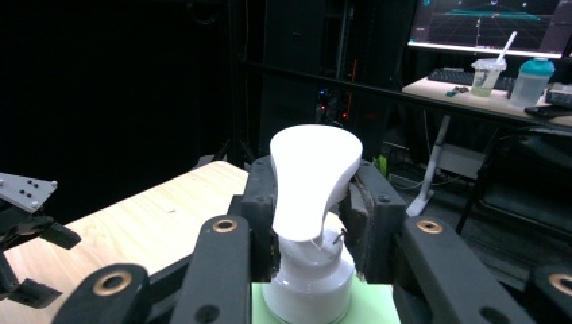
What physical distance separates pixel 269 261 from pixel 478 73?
1.309 metres

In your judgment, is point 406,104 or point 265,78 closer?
point 406,104

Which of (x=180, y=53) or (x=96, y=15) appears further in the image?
(x=180, y=53)

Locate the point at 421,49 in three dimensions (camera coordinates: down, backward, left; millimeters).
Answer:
(-550, -1427, -666)

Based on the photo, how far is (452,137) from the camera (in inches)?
62.52

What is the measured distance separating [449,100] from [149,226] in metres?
1.043

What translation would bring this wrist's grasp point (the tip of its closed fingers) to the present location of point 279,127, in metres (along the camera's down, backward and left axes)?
(-0.223, -1.758, 0.045)

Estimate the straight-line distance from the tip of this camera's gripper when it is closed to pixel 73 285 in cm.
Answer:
49.6

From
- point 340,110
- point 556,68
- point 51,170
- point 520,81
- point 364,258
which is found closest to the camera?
point 364,258

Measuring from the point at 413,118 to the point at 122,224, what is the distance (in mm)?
1860

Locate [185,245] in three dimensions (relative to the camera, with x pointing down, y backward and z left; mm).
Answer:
(149, -521, 178)

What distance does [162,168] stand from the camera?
155.7cm

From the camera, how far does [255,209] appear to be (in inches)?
3.05

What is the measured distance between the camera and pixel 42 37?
97.6cm

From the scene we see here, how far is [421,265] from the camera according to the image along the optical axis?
61 millimetres

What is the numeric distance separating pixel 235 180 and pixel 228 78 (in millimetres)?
923

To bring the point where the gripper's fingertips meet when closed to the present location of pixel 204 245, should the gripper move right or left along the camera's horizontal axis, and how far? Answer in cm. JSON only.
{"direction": "left", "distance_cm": 2.6}

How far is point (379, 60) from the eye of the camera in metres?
1.683

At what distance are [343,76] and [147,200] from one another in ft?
5.618

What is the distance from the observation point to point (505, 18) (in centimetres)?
123.0

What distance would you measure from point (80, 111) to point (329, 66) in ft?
4.996

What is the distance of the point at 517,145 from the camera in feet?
3.013

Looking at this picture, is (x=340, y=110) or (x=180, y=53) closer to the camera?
(x=180, y=53)

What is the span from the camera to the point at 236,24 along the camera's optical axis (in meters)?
1.386

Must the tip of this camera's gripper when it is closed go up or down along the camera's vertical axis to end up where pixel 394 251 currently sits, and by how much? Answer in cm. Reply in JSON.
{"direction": "down", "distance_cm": 1.7}

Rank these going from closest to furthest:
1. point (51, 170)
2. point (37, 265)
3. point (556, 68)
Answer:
point (37, 265), point (51, 170), point (556, 68)

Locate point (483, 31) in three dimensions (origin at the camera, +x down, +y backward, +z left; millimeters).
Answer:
(-572, -1280, -872)
